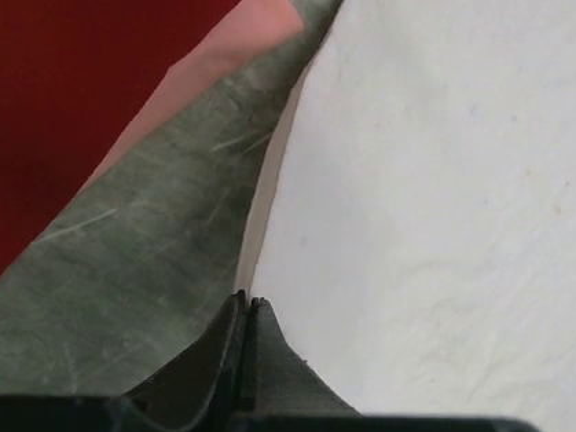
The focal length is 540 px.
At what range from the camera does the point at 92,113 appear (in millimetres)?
162

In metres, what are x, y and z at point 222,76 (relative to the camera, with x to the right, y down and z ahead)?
(-0.027, -0.056, 0.219)

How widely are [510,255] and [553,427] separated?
0.193 m

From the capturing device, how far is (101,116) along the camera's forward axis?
163 millimetres

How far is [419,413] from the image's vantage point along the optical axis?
35.7 cm

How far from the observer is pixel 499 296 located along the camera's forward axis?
0.374 m

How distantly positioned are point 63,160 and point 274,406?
0.389ft

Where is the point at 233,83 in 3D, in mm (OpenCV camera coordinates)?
(-24, -57, 237)

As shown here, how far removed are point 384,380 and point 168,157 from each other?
200 mm

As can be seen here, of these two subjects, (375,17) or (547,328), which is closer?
(375,17)

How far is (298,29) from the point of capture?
0.745 feet

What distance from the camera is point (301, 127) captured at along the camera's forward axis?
0.260m

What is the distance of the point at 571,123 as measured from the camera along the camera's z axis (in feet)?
1.176

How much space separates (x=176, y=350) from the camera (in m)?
0.255

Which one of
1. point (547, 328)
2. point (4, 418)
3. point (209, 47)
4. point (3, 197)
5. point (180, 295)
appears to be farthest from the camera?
point (547, 328)

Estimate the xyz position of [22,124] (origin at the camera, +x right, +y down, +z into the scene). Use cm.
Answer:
(-7.8, -2.7, 15.6)

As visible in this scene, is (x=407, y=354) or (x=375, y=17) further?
(x=407, y=354)

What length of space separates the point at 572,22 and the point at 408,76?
0.124 meters

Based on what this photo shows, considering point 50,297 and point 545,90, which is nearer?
point 50,297

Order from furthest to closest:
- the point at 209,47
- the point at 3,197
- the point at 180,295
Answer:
the point at 180,295 > the point at 209,47 > the point at 3,197

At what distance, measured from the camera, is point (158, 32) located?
16.0 centimetres

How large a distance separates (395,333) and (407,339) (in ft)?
0.041

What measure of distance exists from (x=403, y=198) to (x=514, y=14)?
4.66 inches
